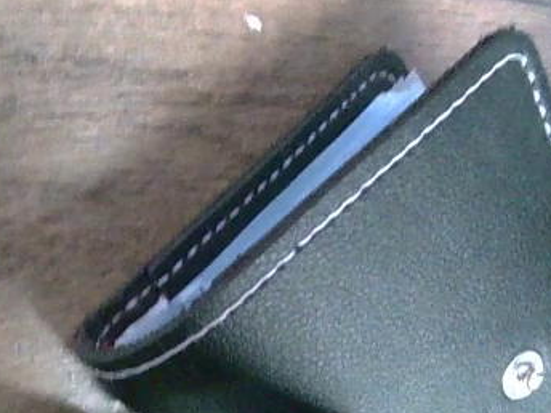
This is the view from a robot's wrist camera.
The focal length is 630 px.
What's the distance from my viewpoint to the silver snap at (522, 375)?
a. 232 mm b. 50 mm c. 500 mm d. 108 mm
d. 108 mm
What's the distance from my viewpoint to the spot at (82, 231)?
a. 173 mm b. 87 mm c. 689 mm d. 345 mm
b. 87 mm
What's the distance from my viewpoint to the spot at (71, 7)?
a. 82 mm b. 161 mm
a. 82 mm
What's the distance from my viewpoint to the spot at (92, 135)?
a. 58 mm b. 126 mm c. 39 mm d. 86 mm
d. 86 mm
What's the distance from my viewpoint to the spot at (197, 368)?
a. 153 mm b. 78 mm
b. 78 mm
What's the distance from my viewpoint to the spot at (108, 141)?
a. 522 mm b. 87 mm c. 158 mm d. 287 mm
b. 87 mm
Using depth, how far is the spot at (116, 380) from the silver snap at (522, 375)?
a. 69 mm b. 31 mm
a. 69 mm
